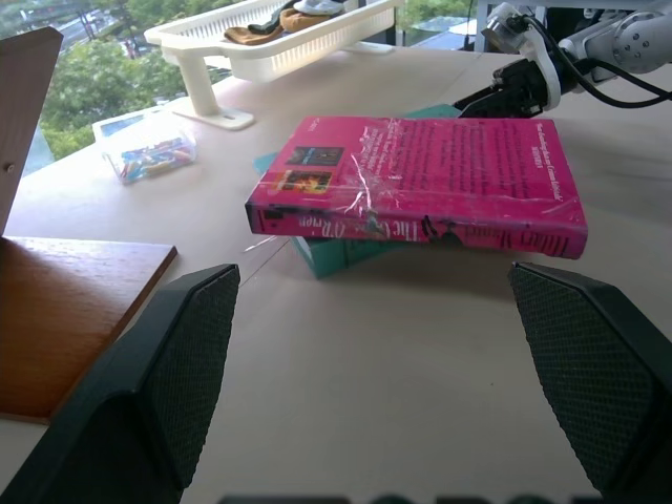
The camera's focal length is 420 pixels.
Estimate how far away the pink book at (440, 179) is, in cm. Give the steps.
Real size ≈ 21.7 cm
Edge pixels: (271, 166), (575, 190)
Size in the image = √((575 - 271)² + (190 - 166)²) = 305 px
Distance = focal length · real size / size in the image = 420 · 21.7 / 305 = 29.9 cm
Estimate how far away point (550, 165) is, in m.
0.29
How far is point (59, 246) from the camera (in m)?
0.36
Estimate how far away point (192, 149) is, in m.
0.47
